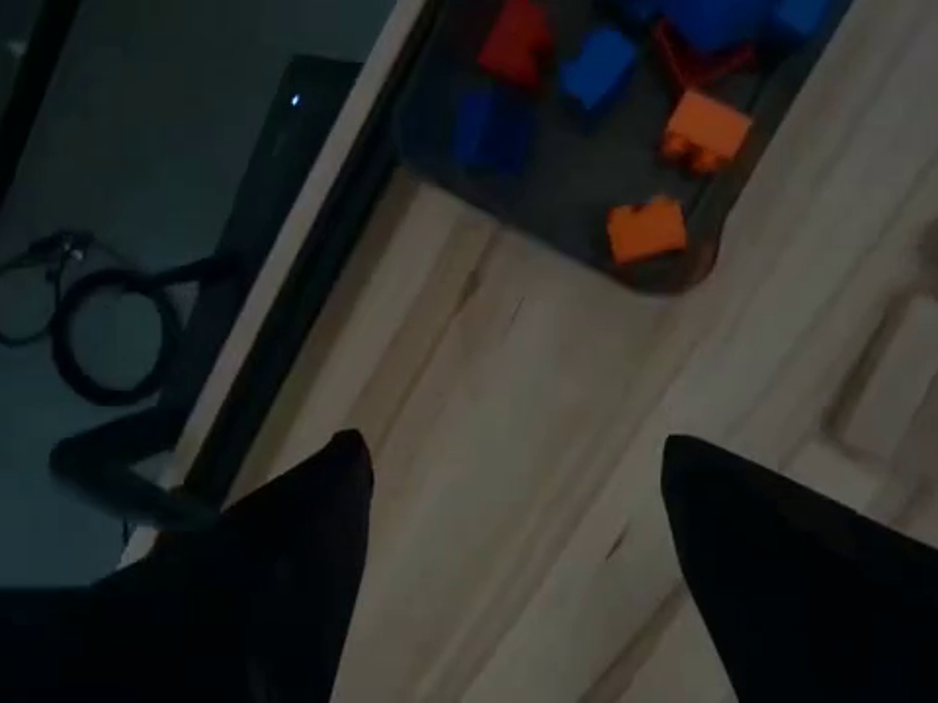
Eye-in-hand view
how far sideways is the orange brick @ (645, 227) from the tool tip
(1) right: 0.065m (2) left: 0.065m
(1) right: 0.065m
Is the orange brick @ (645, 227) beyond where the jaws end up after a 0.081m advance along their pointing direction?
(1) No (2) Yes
(2) Yes
